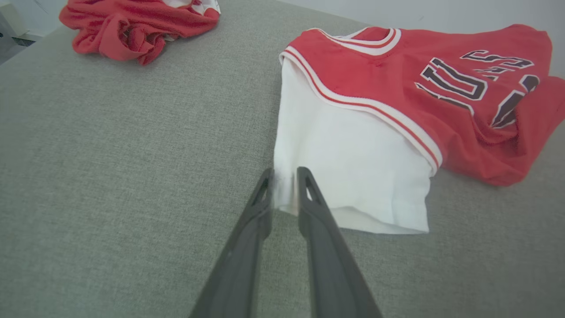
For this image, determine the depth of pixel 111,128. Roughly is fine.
Roughly 0.17 m from the viewpoint.
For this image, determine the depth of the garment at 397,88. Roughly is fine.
Roughly 0.19 m from the viewpoint.
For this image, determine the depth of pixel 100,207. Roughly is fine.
Roughly 0.14 m from the viewpoint.
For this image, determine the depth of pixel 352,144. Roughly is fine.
Roughly 0.17 m from the viewpoint.
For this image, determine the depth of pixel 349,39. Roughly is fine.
Roughly 0.23 m from the viewpoint.
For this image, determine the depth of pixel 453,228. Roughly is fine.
Roughly 0.17 m from the viewpoint.
